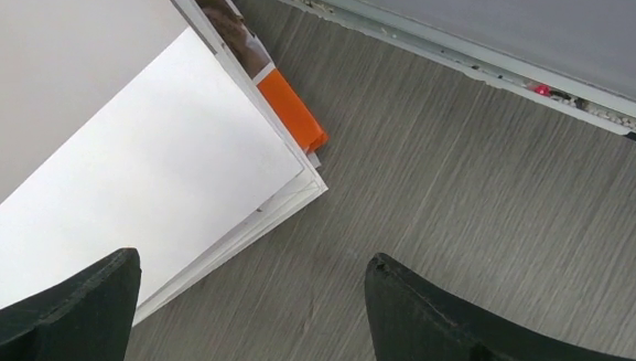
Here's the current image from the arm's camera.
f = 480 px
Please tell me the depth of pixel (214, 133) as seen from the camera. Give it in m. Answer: 0.207 metres from the camera.
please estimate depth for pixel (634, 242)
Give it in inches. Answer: I'd say 12.1 inches.
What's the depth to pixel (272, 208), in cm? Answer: About 23.5 centimetres from the camera.
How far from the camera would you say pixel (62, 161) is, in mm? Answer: 218 millimetres or so.
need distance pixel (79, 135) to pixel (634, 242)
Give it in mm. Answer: Just about 322 millimetres.
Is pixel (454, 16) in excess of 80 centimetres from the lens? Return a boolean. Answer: false
